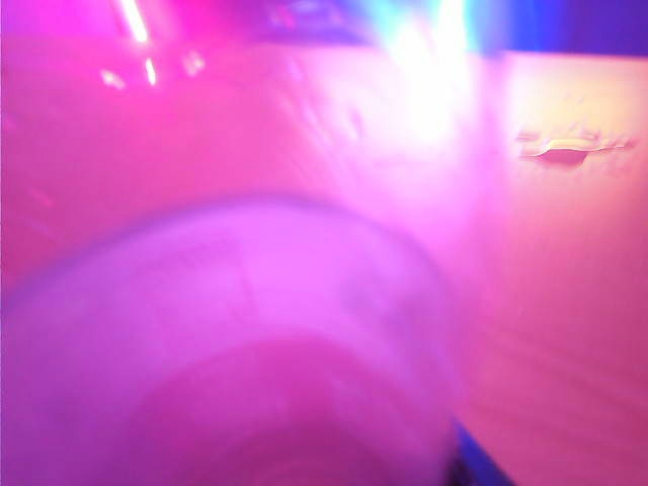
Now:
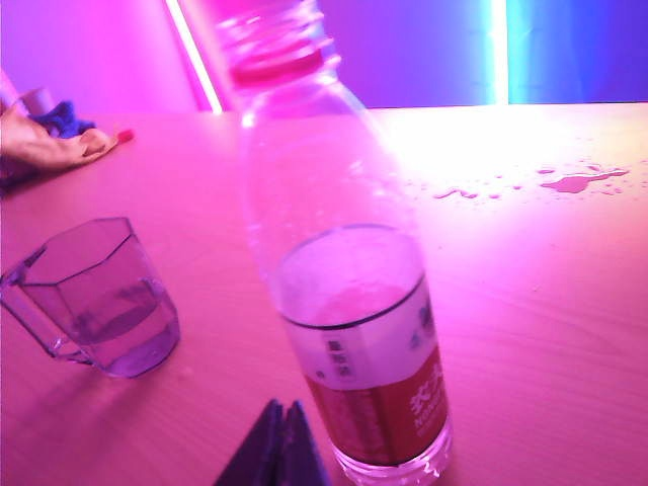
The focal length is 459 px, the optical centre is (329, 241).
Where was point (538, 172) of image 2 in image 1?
[517, 139]
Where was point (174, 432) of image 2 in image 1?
out of view
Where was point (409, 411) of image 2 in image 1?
out of view
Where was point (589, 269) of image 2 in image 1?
[599, 286]
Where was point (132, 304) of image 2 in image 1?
out of view
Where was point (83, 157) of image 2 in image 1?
out of view
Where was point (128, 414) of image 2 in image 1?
out of view
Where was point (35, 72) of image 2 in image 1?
out of view
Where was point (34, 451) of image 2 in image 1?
out of view
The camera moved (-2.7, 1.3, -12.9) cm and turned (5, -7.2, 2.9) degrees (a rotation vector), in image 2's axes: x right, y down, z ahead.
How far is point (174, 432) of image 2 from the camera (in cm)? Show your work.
Match in image 1: out of view, so can't triangulate
Depth by eye ≈ 30.3 cm
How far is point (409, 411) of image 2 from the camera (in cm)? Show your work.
Match in image 1: out of view, so can't triangulate
Depth by eye ≈ 19.8 cm
